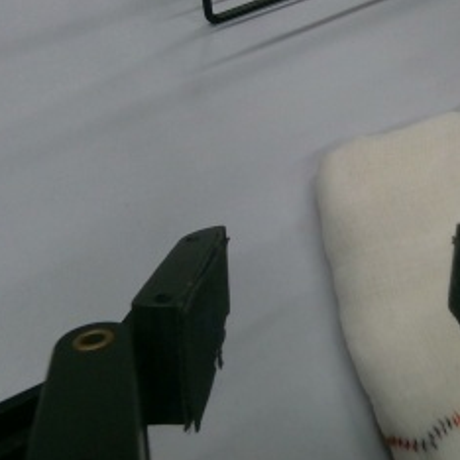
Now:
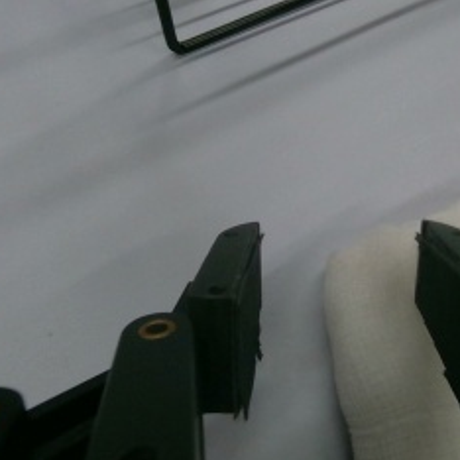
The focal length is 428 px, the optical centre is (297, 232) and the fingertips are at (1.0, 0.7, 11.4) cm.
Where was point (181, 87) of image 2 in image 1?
[214, 47]
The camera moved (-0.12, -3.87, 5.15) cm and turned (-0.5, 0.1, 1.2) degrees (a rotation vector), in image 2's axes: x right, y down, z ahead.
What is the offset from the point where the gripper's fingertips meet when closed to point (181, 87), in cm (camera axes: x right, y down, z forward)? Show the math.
Match in image 1: (214, 47)
Lens distortion: small
Without the rotation = (214, 47) rotated by (0.5, -0.1, -1.2) degrees = (209, 44)
Shift in y = 44 - 87 = -43 px
Pixels from centre = 44 - 232 = -188 px
Depth = (focal length * move down - pixels from centre * move ahead) / shift = (428 * (-3.87) - (-188) * 5.15) / (-43) = (-1656.36 - (-968.2)) / (-43) = -688.16 / (-43) = 16.0 cm
Right of the camera = (x - centre x) * depth / focal length = (181 - 297) * 16.0 / 428 = -4.3 cm
Down from the camera = (y - centre y) * depth / focal length = (87 - 232) * 16.0 / 428 = -5.4 cm
Offset = (right, down, depth) - fingertips = (-4.3, -5.4, 16.0) - (1.0, 0.7, 11.4) = (-5.3, -6.1, 4.6) cm
Between the fingers? no
